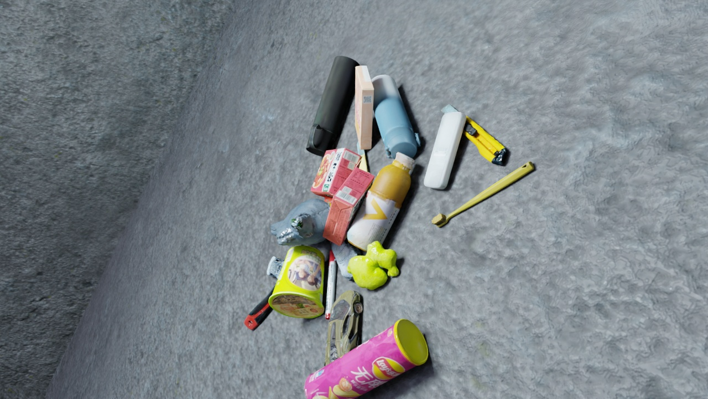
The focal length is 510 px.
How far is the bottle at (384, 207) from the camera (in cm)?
93.6
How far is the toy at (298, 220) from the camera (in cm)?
106.5
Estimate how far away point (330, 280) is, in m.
1.012
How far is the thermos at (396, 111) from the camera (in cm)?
101.9
